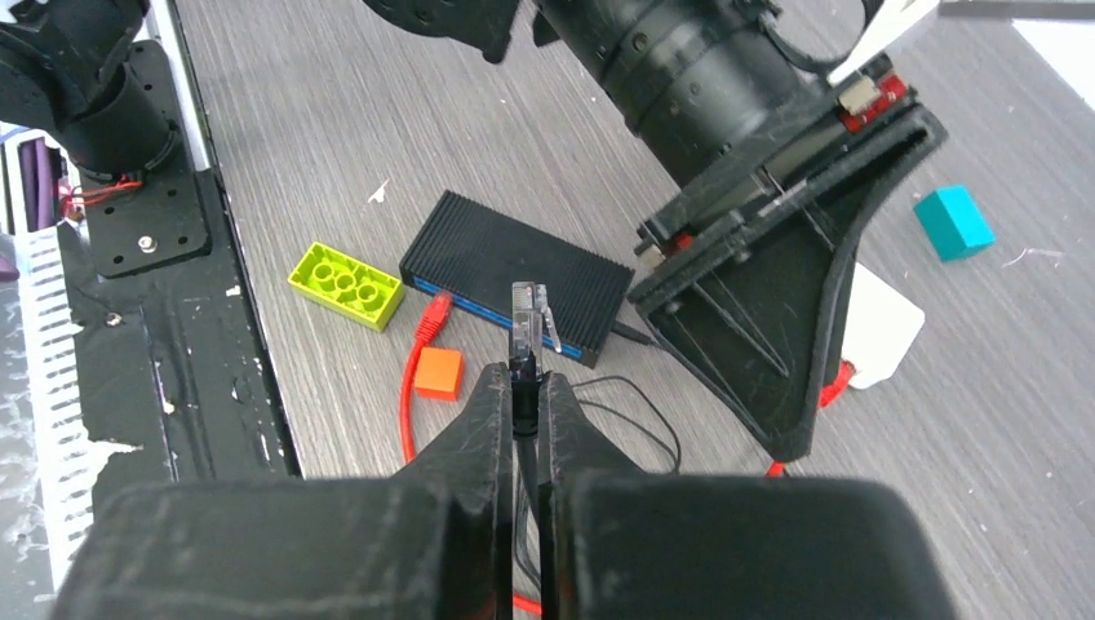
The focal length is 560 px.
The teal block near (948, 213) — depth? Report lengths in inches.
15.9
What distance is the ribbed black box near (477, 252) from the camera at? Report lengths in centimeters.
36.1
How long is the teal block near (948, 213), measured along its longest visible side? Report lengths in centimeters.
5.3
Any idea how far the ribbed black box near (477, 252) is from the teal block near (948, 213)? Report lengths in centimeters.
34.2
